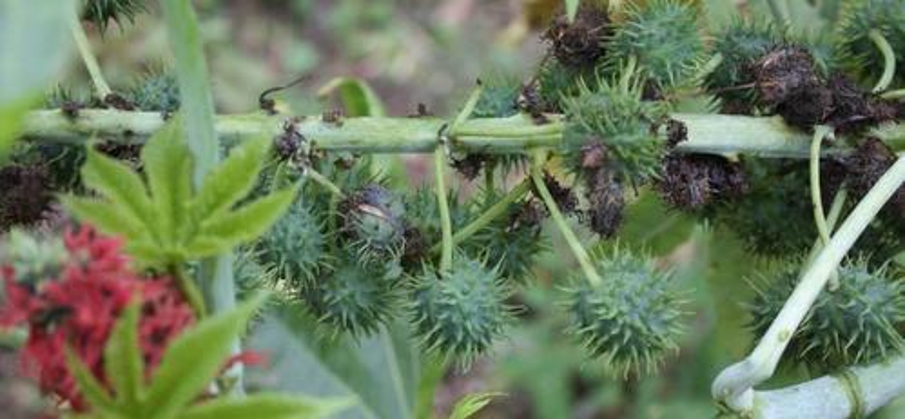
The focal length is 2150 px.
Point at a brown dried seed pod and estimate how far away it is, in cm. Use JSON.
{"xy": [700, 180], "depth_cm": 47.6}
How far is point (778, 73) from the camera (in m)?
0.484
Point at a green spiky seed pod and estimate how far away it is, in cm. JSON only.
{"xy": [626, 314], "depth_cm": 45.0}
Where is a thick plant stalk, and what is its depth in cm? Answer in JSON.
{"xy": [421, 131], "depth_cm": 46.7}
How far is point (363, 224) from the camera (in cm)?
45.7
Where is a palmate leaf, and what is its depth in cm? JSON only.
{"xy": [175, 202], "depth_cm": 37.7}
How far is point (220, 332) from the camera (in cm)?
35.0
